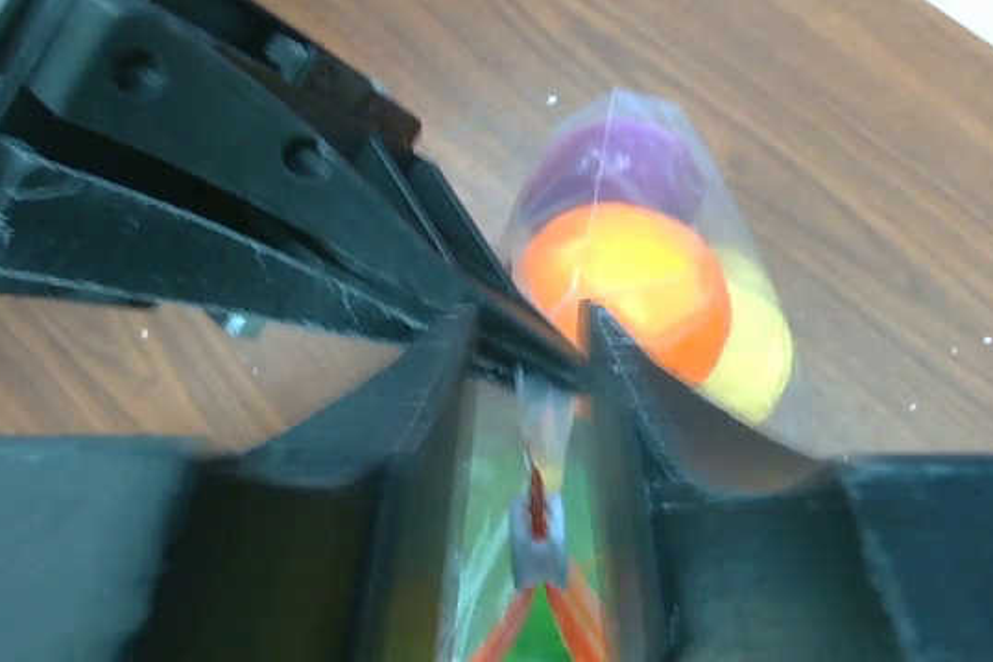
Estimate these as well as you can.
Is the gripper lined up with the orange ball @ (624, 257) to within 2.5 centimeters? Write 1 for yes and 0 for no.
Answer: 0
